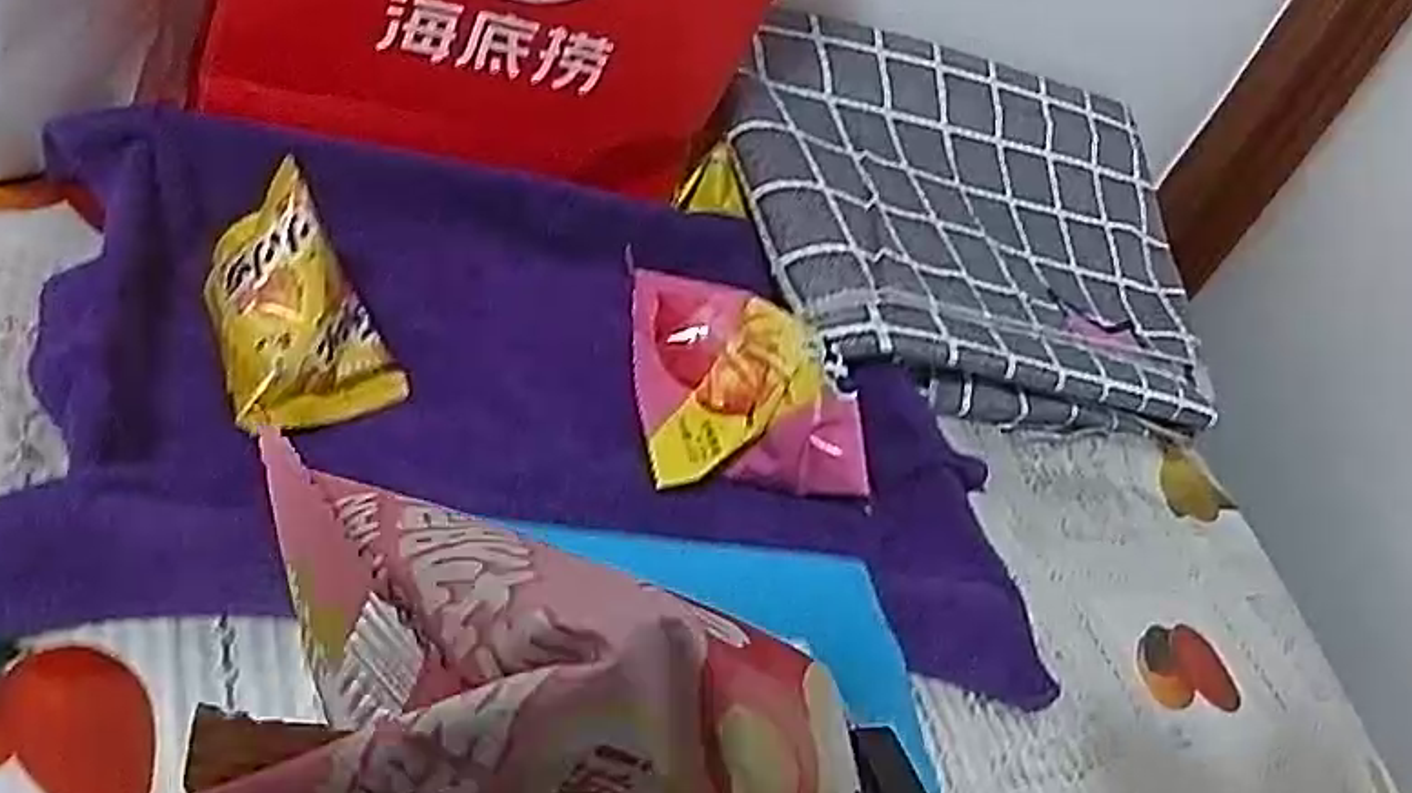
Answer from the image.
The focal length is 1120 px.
> If we cropped this photo down to only its left half, would the yellow snack seen at (308, 357) still be in it?
a) yes b) no
a
> Would the yellow snack seen at (308, 357) be cut away before the middle if you cropped the photo bit by bit from its left side?
a) no b) yes
b
